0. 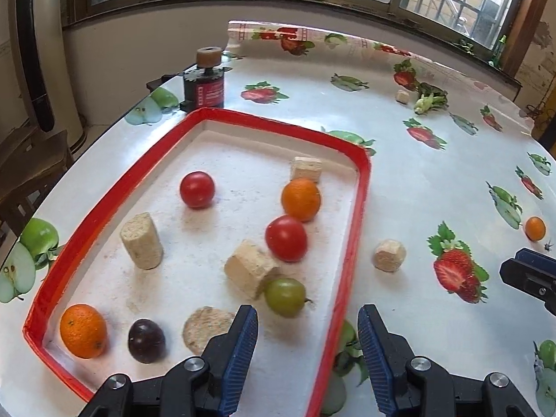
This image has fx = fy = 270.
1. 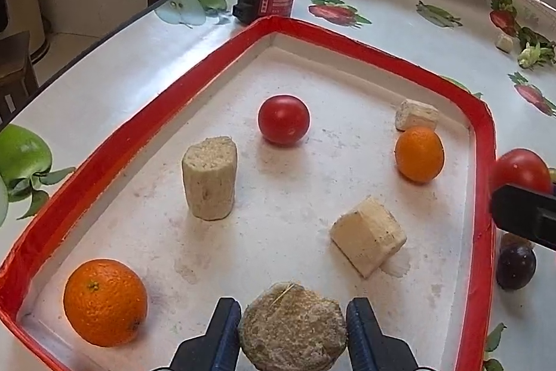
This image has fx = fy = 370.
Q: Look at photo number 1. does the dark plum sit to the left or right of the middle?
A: Right.
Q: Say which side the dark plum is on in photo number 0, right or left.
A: Left.
